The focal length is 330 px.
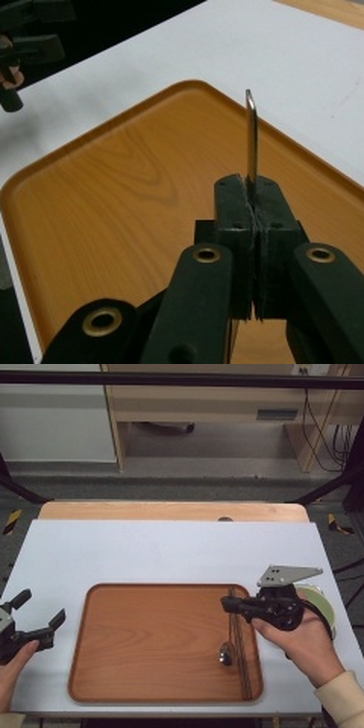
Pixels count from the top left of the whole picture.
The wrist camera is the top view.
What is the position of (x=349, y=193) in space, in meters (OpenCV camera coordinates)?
(0.139, 0.009, 0.260)

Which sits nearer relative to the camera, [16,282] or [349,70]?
[16,282]

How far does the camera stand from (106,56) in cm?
53.6

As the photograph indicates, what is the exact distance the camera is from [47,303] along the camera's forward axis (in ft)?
0.90

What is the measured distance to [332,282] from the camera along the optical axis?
59mm

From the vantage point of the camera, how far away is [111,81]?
0.48 m

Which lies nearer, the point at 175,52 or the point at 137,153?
the point at 137,153

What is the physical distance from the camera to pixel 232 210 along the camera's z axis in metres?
0.09

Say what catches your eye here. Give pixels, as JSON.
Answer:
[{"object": "spoon", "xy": [251, 137]}]

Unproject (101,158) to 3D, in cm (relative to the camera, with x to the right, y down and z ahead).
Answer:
(-8.8, -2.6, 37.4)

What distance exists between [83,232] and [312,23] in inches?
16.36

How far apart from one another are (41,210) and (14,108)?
129 mm

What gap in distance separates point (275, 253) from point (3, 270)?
128.8 cm

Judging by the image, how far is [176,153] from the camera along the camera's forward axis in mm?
348

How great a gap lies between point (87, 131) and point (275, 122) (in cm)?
21.5

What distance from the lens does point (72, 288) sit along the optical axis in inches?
10.90

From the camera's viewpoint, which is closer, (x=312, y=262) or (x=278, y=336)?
(x=312, y=262)

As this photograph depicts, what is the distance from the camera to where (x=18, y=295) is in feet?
0.93
